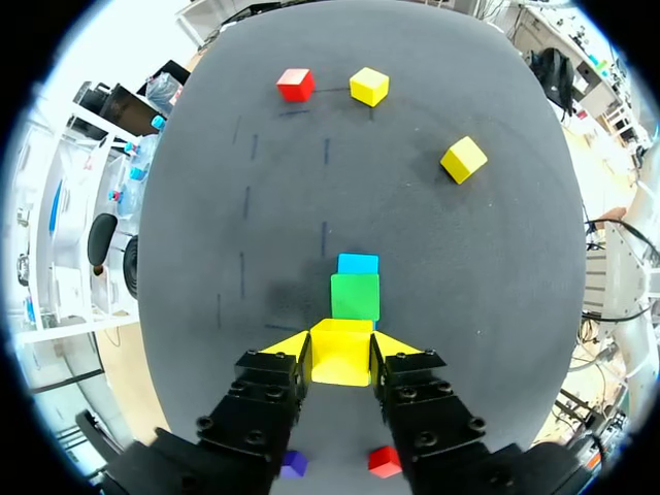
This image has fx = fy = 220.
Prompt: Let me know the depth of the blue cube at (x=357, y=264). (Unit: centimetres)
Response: 16

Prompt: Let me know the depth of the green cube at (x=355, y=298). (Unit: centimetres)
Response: 13

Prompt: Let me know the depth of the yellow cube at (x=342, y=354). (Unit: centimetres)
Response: 10

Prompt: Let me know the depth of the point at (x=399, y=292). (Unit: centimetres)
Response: 19

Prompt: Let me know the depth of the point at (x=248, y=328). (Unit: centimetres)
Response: 20

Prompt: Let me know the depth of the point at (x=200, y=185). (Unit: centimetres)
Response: 22

